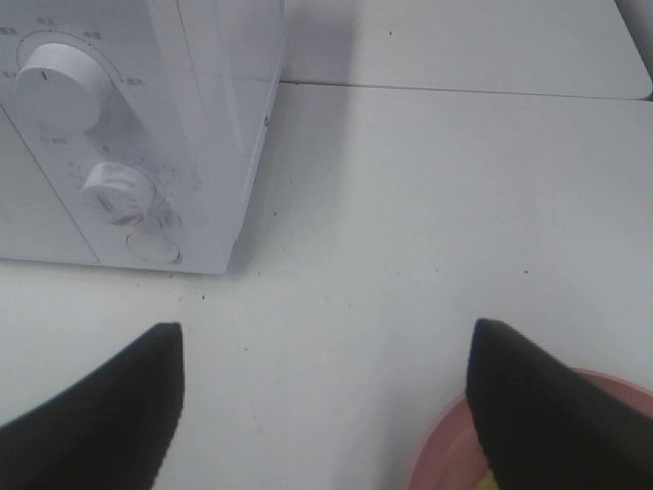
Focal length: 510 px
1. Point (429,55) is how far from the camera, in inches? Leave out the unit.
22.7
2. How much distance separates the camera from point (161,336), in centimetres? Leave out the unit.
10.5
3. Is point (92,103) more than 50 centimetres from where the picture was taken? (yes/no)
No
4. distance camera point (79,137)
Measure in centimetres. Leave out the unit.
27.6
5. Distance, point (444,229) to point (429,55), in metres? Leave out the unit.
0.248
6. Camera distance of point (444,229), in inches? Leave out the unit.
16.6
